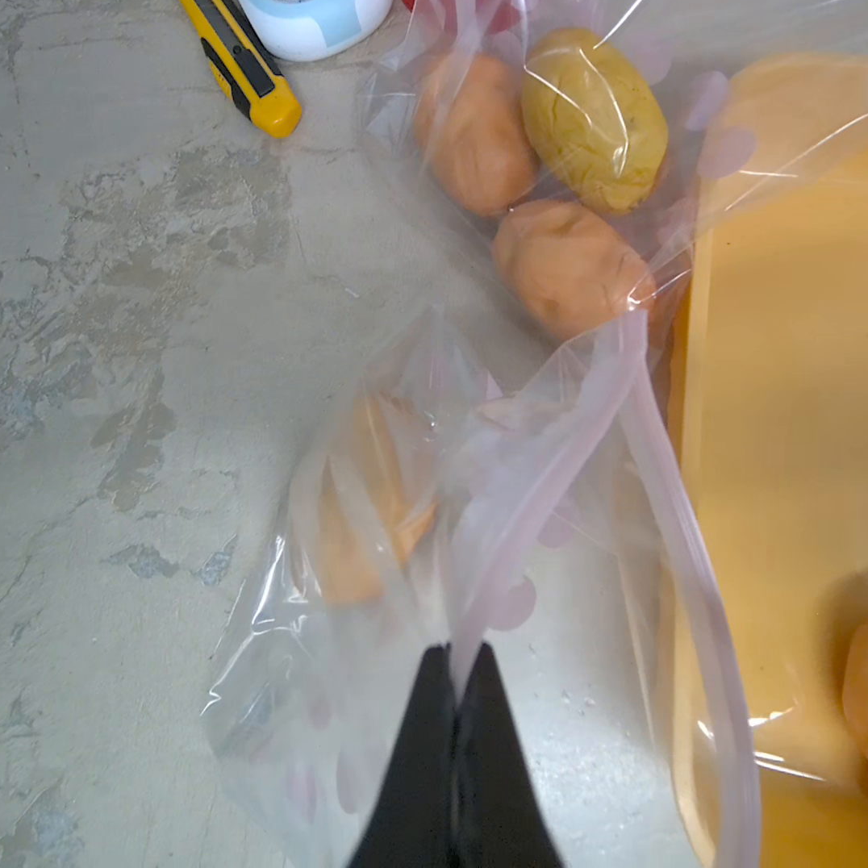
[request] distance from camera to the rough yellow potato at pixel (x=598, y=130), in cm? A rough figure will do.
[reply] 25 cm
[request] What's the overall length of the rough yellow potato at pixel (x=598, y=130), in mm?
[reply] 87 mm
